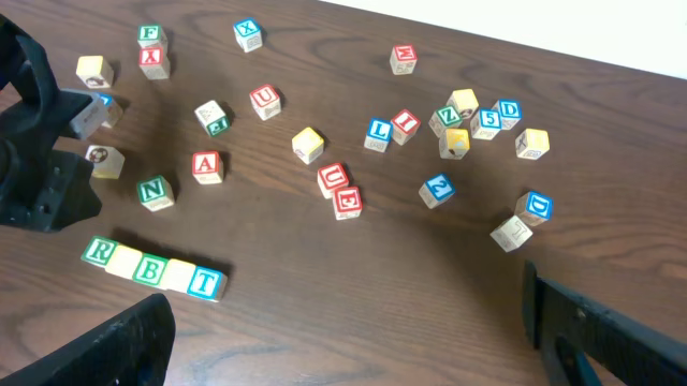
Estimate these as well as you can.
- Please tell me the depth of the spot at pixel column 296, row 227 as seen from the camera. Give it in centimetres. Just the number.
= 43
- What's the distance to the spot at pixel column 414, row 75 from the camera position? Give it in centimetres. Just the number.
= 54
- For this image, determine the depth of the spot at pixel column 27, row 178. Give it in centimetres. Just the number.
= 27
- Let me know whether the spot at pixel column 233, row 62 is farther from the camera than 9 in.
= yep
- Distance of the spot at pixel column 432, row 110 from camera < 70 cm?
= yep
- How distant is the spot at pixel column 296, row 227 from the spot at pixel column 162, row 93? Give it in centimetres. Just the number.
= 28
